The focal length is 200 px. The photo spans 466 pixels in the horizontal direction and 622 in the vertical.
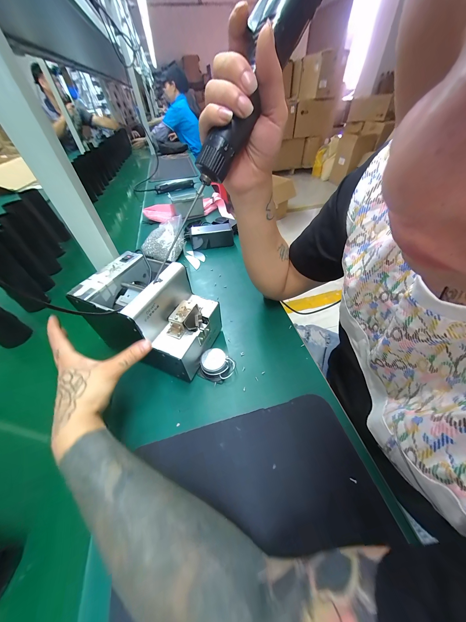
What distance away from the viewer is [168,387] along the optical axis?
34.5 cm

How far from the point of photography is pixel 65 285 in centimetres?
59.9

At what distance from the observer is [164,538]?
0.15m

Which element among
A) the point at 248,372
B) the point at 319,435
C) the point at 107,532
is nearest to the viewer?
the point at 107,532

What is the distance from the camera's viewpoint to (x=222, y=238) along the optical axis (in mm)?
631

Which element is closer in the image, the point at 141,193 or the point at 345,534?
the point at 345,534

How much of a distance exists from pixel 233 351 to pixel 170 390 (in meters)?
0.13

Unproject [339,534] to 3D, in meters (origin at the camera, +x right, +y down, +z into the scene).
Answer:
(0.111, 0.231, 0.211)

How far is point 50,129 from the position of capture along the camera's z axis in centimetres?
24.7

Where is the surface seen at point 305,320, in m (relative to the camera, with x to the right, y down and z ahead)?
(0.502, 0.064, 1.413)

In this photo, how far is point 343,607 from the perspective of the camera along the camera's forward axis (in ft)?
0.36

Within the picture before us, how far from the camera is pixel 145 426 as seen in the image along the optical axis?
30.3 cm

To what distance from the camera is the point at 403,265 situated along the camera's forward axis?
21.6 centimetres

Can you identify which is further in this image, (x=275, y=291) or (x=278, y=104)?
(x=275, y=291)

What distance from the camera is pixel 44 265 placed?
58.1cm

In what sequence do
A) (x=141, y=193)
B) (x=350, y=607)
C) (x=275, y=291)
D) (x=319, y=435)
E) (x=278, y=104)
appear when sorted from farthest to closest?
(x=141, y=193)
(x=275, y=291)
(x=319, y=435)
(x=278, y=104)
(x=350, y=607)

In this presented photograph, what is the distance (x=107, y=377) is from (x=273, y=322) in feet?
0.99

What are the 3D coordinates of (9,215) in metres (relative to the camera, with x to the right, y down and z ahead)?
(-0.570, -0.243, 0.522)

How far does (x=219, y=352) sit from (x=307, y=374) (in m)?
0.15

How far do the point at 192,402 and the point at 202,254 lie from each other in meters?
0.43

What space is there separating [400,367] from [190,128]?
8.906 ft

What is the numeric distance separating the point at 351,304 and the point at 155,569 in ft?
1.04

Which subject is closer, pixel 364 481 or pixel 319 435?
pixel 364 481
